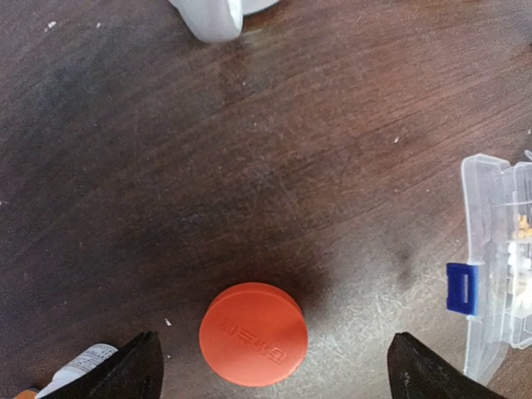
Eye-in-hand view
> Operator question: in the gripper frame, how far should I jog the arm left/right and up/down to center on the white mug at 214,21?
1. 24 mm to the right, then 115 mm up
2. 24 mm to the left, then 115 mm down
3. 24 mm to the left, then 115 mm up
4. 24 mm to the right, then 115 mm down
3.
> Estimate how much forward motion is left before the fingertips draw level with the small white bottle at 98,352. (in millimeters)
13 mm
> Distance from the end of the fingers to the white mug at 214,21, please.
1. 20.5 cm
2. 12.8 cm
2.
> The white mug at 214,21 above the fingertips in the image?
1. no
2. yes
2.
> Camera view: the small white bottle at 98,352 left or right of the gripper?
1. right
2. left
2.
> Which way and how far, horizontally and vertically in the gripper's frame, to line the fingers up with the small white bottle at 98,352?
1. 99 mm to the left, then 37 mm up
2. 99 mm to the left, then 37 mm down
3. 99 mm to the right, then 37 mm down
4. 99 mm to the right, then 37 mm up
2.
